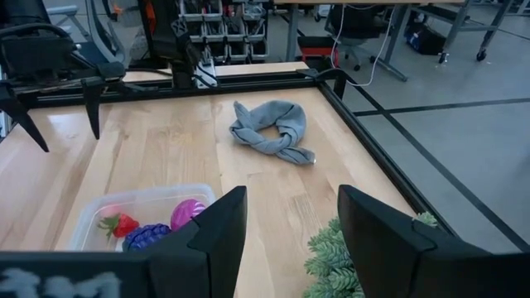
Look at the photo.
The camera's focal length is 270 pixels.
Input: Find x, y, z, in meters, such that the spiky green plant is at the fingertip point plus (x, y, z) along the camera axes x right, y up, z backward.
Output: (0.048, -0.087, -0.137)
